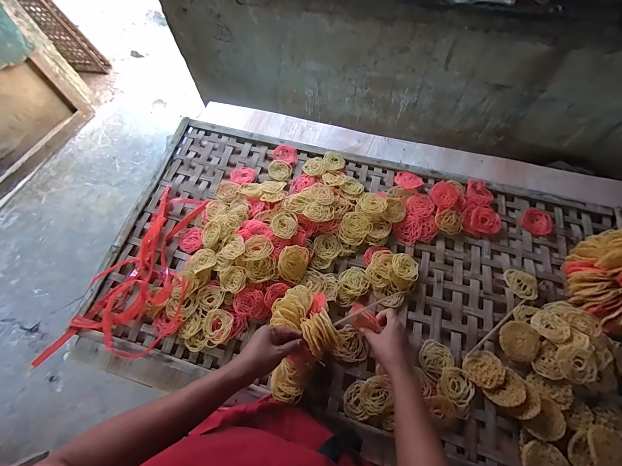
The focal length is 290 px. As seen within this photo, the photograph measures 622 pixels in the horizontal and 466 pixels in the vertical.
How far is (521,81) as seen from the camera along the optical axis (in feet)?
3.472

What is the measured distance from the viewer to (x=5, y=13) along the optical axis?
4.086 feet

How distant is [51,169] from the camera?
166.3 cm

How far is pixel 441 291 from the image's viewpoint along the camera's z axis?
648 millimetres

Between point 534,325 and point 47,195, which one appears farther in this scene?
point 47,195

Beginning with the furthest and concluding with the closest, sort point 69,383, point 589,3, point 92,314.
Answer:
point 69,383, point 589,3, point 92,314

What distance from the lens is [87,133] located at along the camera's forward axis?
5.700 ft

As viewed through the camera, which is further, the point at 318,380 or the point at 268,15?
the point at 268,15

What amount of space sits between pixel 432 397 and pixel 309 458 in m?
0.309

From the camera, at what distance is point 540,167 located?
0.777 meters

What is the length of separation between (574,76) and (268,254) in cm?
120.1

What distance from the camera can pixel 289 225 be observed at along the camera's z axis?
2.252 feet

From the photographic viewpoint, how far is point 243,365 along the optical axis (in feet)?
1.410

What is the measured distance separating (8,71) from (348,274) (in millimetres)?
1845

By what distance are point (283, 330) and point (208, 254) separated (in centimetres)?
28.9

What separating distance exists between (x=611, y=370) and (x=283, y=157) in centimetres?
82.1

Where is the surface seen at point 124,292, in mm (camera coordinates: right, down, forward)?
(-419, 134, 662)

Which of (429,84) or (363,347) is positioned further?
(429,84)

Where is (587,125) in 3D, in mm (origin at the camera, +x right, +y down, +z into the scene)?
(1032, -401, 1097)

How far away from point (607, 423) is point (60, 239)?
6.645 feet

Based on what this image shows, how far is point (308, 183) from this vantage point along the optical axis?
2.524 feet

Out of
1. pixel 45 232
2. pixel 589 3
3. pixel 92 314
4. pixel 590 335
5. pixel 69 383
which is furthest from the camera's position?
pixel 45 232

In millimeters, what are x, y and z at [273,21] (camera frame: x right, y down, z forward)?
(-137, -775, 1074)
